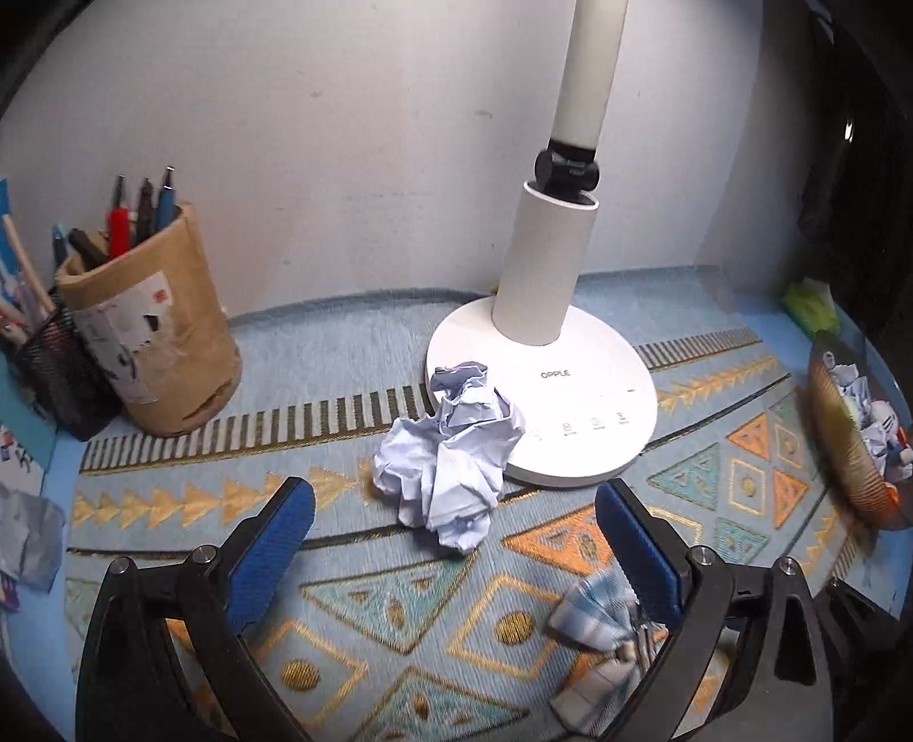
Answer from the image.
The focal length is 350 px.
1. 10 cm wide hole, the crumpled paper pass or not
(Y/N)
Y
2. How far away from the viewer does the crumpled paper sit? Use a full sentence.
The camera sees the crumpled paper at a depth of 13.8 cm.
